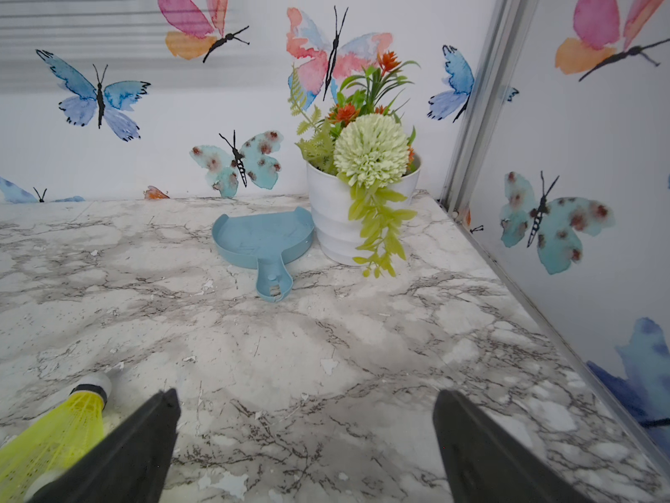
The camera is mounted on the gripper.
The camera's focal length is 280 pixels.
Input: With only leftward moves allowed in the camera's view, which of the blue dustpan located at (259, 242) or the neon yellow-green plastic shuttlecock located at (47, 449) should be moved to close the gap between them?
Output: the blue dustpan
Input: In standard image coordinates, is the x value of the neon yellow-green plastic shuttlecock located at (47, 449) greater than half the image width?
Output: no
Input: Scanning upward from the bottom edge of the image, which of the neon yellow-green plastic shuttlecock located at (47, 449) or the blue dustpan located at (259, 242) do you hit first?
Output: the neon yellow-green plastic shuttlecock
Input: Which edge of the blue dustpan located at (259, 242), right or left as the camera sees it, should a person grab to hold it at the end nearest the gripper?
Output: right
